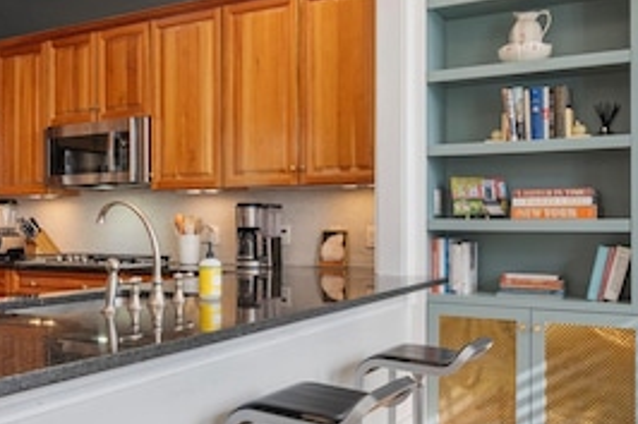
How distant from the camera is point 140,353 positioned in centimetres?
136

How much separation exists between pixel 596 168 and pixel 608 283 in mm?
564

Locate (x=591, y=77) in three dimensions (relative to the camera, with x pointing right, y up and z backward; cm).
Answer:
(124, 62, -344)

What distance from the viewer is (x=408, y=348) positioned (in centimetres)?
265

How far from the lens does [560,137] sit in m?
3.29

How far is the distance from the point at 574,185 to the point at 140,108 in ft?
8.17

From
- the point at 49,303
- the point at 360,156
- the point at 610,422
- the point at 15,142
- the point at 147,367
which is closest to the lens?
the point at 147,367

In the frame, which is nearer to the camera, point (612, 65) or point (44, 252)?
point (612, 65)

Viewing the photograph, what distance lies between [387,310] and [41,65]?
9.90 ft

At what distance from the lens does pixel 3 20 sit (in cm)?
509

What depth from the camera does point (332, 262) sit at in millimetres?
3989

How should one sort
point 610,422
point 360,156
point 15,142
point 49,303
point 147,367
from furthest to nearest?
point 15,142
point 360,156
point 610,422
point 49,303
point 147,367

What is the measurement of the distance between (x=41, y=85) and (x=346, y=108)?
226 cm

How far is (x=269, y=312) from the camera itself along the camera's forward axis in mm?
1940

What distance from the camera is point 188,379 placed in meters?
1.81

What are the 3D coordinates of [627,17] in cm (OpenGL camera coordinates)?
(136, 86, -334)

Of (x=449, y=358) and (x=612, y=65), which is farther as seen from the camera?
(x=612, y=65)

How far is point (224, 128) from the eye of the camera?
404 centimetres

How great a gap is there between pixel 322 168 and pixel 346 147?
17 centimetres

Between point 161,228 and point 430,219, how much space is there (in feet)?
6.40

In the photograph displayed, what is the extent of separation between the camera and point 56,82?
463 centimetres

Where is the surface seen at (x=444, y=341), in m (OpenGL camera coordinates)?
(0.58, -0.62, -3.41)

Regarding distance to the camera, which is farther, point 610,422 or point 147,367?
point 610,422
